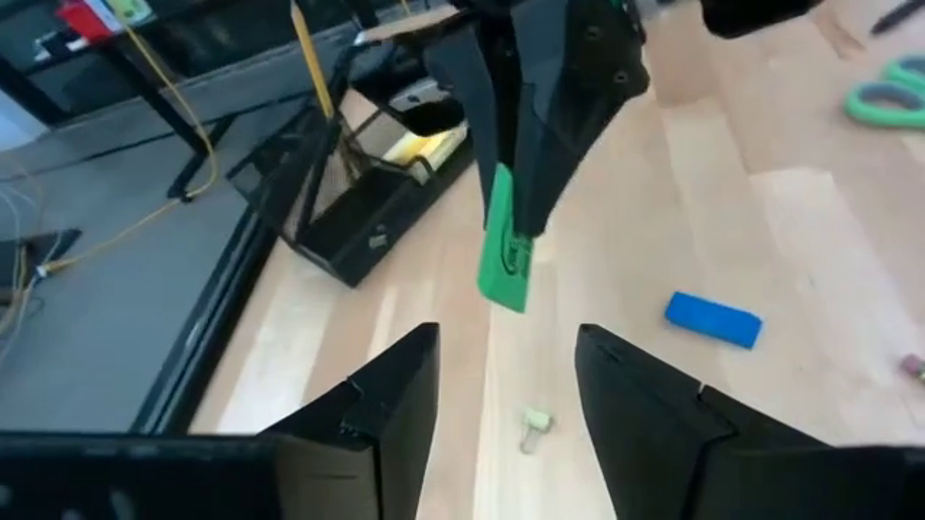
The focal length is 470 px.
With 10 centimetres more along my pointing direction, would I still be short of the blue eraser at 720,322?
yes
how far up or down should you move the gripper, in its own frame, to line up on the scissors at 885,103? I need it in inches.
2.0 inches up
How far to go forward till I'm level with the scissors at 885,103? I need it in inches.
10.1 inches
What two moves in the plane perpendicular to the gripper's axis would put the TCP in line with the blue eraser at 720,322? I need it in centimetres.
13.8 centimetres to the right, 6.9 centimetres down
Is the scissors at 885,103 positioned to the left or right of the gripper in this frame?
right
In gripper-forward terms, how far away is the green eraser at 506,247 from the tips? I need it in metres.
0.055 metres
